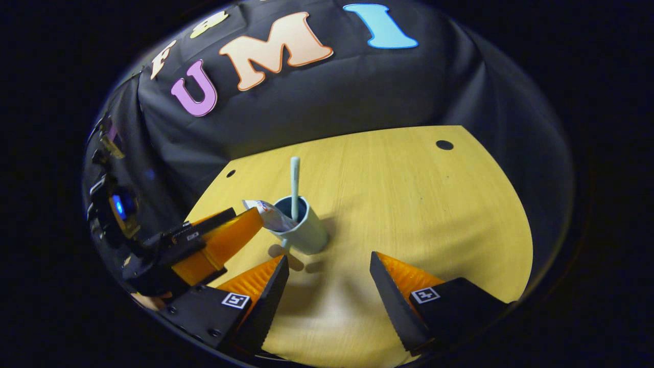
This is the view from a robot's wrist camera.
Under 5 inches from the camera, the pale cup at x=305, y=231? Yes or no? no
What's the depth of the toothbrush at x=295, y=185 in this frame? 9.4 inches
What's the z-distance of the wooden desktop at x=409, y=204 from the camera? 11.6 inches
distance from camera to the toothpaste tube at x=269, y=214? 8.2 inches
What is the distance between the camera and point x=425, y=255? 8.3 inches
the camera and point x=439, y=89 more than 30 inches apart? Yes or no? no
